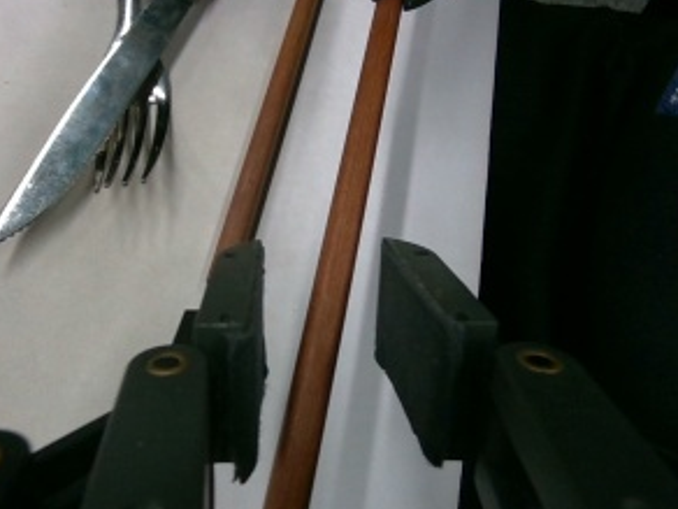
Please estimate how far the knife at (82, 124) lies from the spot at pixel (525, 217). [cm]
About 17.2cm, straight-line.

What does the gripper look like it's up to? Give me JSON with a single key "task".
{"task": "positioning its open jaws around a long brown stick, seemingly to grasp it"}

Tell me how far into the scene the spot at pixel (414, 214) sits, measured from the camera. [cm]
Around 15.9cm.

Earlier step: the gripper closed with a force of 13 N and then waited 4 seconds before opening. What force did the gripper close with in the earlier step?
The gripper closed with a force of 13 N.

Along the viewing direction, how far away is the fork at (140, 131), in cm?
Looks like 15.4cm.

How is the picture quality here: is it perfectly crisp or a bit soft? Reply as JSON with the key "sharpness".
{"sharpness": "a bit soft"}

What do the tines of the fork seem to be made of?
They seem to be made of shiny metal.

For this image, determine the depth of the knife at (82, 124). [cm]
Roughly 14.7cm.

